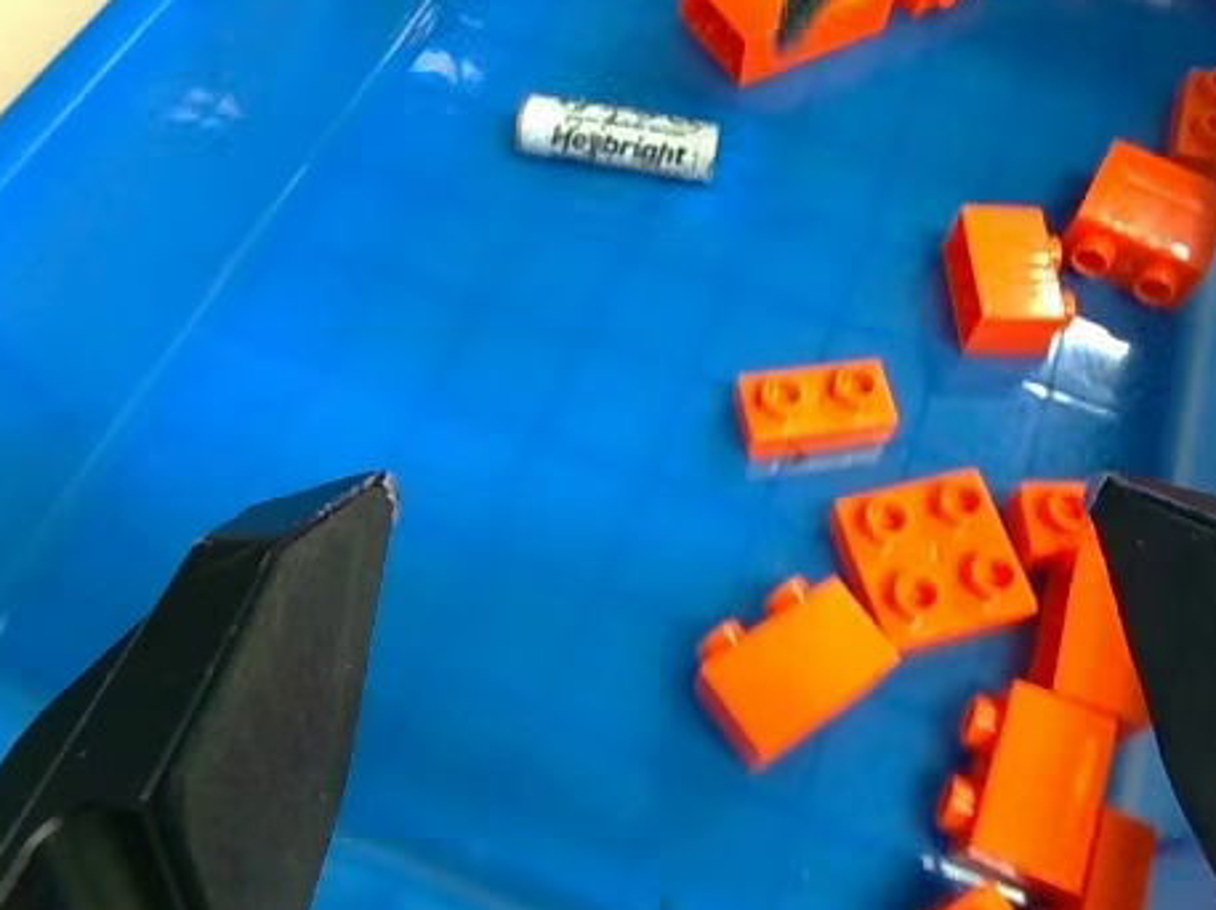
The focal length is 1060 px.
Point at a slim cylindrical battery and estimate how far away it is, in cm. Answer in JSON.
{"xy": [618, 137], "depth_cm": 22.4}
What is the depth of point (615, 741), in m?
0.177
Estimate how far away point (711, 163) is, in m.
0.227
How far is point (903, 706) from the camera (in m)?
0.180
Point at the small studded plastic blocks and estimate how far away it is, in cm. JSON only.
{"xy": [929, 560], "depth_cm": 18.0}
